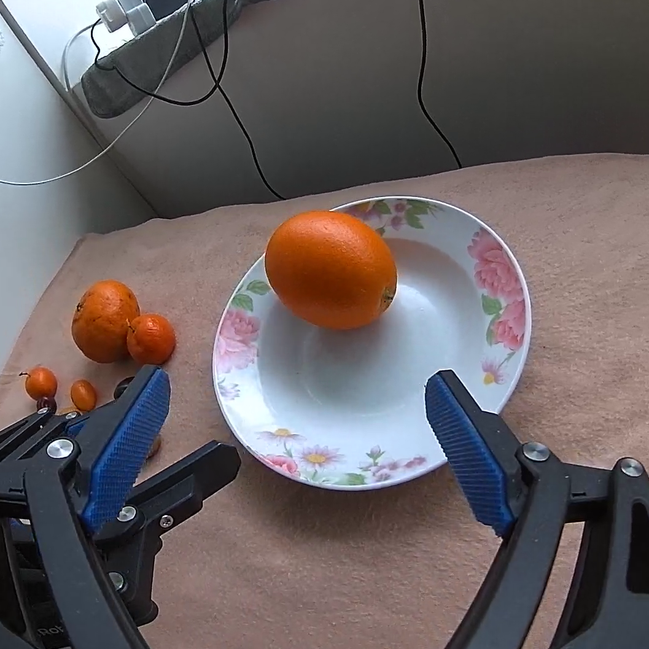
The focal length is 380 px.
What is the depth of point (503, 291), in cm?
17.1
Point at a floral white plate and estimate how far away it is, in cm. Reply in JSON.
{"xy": [328, 409], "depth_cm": 19.6}
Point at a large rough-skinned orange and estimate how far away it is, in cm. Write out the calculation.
Location: (331, 270)
Opposite edges: (265, 270), (396, 270)
Span in pixels = 396 - 265 = 131 px
True span ≈ 7.1 cm
Depth = focal length · true span / span in pixels = 380 · 7.1 / 131 = 20.6 cm
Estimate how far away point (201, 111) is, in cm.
44.2
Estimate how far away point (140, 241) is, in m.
0.412
